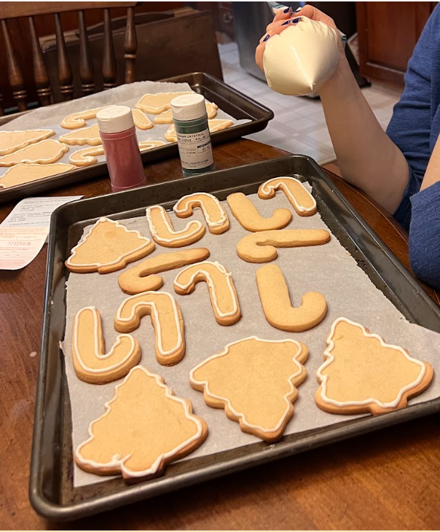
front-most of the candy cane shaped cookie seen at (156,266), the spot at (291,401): the spot at (291,401)
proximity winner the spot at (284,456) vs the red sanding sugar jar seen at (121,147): the spot at (284,456)
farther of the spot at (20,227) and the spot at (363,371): the spot at (20,227)
